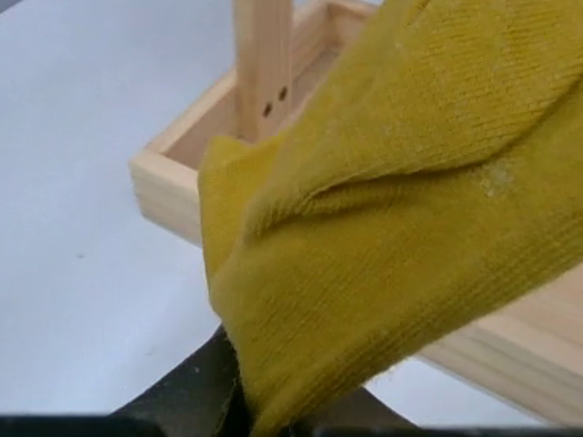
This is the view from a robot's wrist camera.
* **sensor-to-fabric located at x=484, y=149 distance:** 72 mm
* **the surface at x=253, y=306 observed depth:** 88 mm
* **the surface at x=323, y=275 distance to camera:** 82 mm
* **distance from camera to the surface at x=413, y=101:** 76 mm
* **distance from camera to the surface at x=463, y=133:** 73 mm
* **the surface at x=357, y=262 depth from viewpoint:** 80 mm
